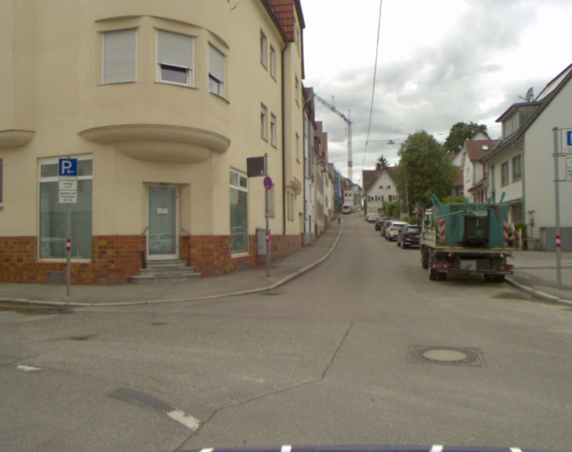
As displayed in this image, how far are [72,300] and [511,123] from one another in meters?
26.5

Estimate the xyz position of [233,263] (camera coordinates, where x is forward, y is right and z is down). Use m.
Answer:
(14.26, -1.70, 1.20)

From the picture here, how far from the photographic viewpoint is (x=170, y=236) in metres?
12.7

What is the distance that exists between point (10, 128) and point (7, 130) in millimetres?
131

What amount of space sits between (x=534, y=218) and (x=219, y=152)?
745 inches

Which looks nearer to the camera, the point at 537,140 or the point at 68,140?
the point at 68,140

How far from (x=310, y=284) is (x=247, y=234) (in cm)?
310

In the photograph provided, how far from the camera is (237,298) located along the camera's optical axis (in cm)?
1059

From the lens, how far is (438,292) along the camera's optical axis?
12.3 meters

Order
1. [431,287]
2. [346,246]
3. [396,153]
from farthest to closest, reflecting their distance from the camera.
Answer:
[396,153]
[346,246]
[431,287]

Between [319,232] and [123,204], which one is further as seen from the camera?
[319,232]

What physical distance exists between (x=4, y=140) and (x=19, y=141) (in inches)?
16.9

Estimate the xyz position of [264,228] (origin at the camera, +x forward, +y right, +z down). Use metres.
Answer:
(17.81, -0.86, 0.13)

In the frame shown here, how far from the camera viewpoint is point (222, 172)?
44.7 ft

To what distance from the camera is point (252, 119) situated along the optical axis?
16451 millimetres

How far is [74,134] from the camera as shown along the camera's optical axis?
39.6ft

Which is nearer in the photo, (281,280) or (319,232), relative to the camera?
(281,280)

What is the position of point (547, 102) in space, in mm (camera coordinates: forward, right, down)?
(23933, 14057, -6634)

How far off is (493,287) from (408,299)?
3.17 metres

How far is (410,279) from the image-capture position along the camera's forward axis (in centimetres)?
1512

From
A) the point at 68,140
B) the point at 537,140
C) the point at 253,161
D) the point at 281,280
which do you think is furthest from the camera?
the point at 537,140

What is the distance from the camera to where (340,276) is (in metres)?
16.4

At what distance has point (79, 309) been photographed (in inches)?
381
